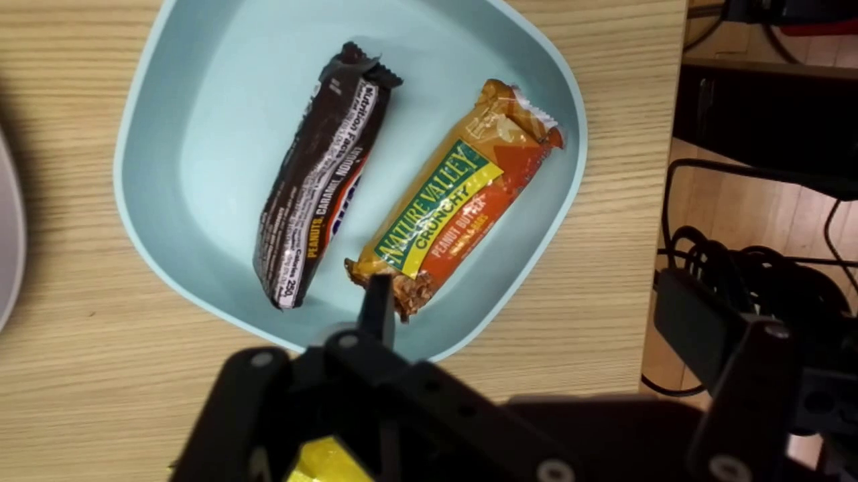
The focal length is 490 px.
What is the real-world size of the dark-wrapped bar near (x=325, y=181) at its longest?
4.7 in.
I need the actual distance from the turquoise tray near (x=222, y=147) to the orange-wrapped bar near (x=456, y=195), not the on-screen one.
4.5 in.
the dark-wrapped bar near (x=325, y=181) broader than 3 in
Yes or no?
No.
